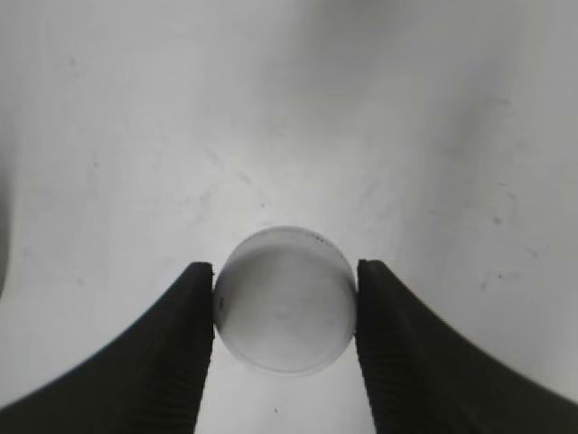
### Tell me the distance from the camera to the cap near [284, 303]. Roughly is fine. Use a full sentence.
The photo places the cap near [284, 303] at a depth of 4 inches.

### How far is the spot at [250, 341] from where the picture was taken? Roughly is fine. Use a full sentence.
In this image, the depth of the spot at [250, 341] is roughly 4 inches.

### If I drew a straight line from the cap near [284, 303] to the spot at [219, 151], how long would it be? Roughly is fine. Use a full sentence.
In the real scene, the cap near [284, 303] and the spot at [219, 151] are separated by 5 inches, point to point.

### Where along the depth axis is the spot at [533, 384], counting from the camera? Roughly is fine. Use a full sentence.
The spot at [533, 384] is at a depth of 3 inches.

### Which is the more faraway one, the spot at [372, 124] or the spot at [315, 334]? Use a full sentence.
Checking the spot at [372, 124] against the spot at [315, 334], the farther from the camera turns out to be the spot at [372, 124].

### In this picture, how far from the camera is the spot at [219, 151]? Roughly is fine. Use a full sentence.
The camera depth at the spot at [219, 151] is 9 inches.

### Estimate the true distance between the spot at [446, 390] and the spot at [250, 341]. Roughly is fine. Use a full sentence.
The straight-line distance between the spot at [446, 390] and the spot at [250, 341] is 2 inches.

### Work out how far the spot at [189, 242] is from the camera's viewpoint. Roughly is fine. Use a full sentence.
From the lens, the spot at [189, 242] is about 10 inches away.

